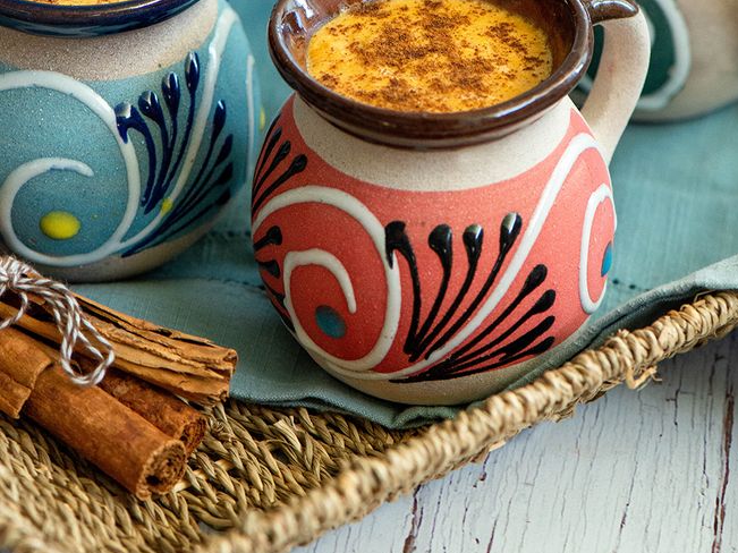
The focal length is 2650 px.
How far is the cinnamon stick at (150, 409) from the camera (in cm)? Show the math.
Endpoints: (108, 371), (201, 441)
True span: about 3.0 cm
Apparent span = sqrt((201 - 108)^2 + (441 - 371)^2) = 116 px
Depth = focal length * true span / apparent span = 2650 * 3.0 / 116 = 68.5 cm
